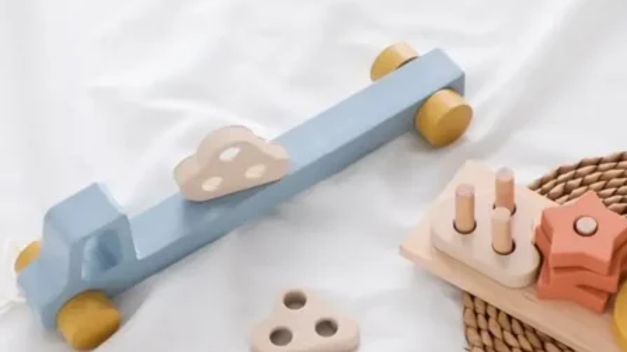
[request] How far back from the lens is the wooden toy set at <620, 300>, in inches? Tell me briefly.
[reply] In camera coordinates, the wooden toy set at <620, 300> has a depth of 44.1 in.
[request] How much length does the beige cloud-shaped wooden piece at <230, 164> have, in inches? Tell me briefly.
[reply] The longest visible dimension of the beige cloud-shaped wooden piece at <230, 164> is 2.9 in.
